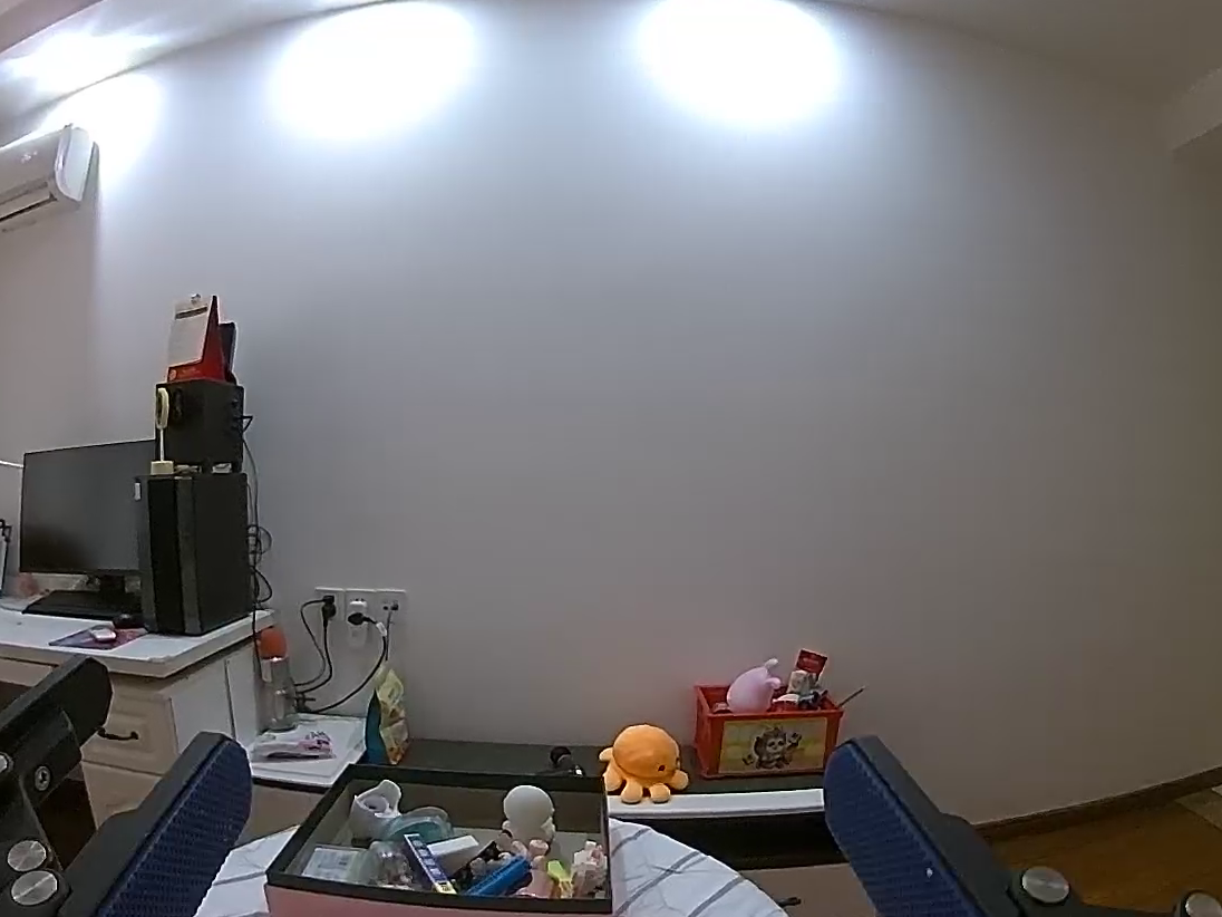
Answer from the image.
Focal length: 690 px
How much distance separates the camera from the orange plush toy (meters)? Estimated at 1.38 metres.
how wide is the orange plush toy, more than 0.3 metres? no
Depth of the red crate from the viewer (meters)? The red crate sits about 1.43 metres away.
